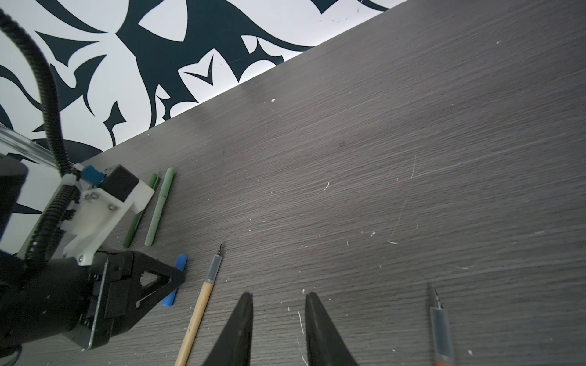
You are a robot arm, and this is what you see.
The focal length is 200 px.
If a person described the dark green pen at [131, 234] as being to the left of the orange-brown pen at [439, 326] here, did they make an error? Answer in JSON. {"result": "no"}
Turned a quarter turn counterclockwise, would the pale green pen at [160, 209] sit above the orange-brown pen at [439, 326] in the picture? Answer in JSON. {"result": "no"}
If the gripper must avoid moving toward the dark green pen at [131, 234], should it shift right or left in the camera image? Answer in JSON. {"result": "right"}
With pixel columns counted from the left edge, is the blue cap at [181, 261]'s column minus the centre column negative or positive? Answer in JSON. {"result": "negative"}
